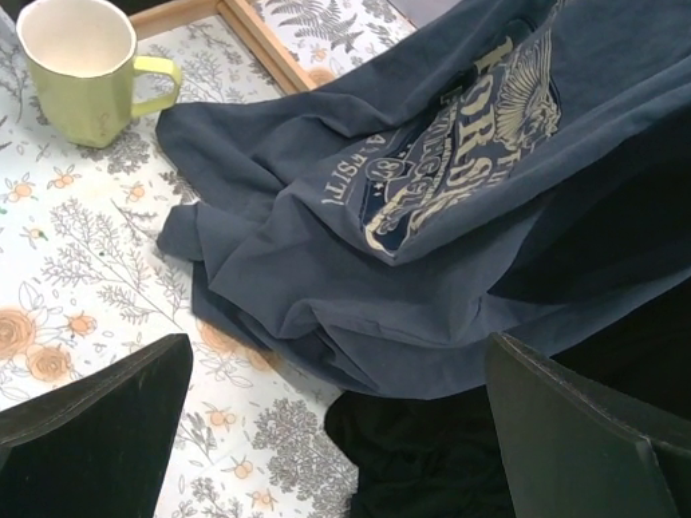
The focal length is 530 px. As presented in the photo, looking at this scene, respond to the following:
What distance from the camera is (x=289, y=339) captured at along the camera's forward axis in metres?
0.44

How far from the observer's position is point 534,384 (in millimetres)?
110

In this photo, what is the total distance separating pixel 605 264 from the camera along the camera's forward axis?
27.3 cm

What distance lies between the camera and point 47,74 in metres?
0.39

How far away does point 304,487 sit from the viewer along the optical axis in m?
0.43

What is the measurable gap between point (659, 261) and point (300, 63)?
47.3 centimetres

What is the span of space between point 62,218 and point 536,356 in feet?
1.47

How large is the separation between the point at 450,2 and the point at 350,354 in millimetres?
518

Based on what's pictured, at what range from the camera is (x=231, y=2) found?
57.2 cm

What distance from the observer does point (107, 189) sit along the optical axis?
0.48m

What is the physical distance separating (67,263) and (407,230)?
291mm

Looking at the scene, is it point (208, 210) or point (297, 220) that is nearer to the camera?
point (297, 220)

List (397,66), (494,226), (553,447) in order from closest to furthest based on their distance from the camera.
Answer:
(553,447) → (494,226) → (397,66)

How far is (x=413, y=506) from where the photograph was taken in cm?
42.3

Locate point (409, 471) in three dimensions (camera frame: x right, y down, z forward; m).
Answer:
(0.053, 0.179, 0.435)

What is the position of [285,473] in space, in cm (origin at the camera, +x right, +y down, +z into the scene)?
(-5.0, 18.1, 43.5)

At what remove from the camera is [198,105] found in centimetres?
51.3

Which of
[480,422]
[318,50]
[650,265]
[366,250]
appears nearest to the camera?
[650,265]

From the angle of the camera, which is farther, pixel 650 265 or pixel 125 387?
pixel 650 265

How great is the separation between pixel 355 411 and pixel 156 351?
338 mm

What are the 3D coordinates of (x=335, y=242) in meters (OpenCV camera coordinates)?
(-0.008, -0.012, 0.411)

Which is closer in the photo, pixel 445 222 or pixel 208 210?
pixel 445 222

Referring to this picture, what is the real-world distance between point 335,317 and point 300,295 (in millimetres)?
62
